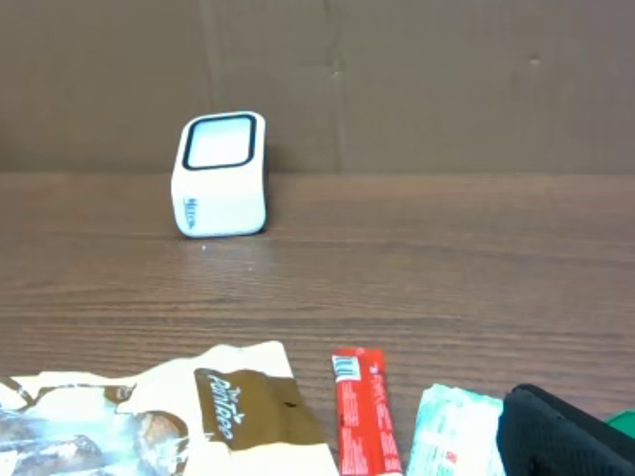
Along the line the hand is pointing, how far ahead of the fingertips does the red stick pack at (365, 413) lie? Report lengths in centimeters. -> Approximately 15.2 centimeters.
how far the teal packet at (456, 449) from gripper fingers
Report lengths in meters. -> 0.211 meters away.
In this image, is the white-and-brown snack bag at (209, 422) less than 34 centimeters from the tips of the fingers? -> yes
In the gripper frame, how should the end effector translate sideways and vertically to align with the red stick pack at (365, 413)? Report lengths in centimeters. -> Aligning the claw with the red stick pack at (365, 413) in gripper coordinates takes 6.8 centimeters to the right and 15.2 centimeters down.
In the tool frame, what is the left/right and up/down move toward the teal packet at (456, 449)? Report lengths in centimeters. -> To center the teal packet at (456, 449) on the tool axis, the gripper moves 10.3 centimeters to the right and 14.1 centimeters down.
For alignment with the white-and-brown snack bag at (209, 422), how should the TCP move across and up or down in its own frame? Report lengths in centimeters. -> Move 1.5 centimeters to the left and 15.5 centimeters down.
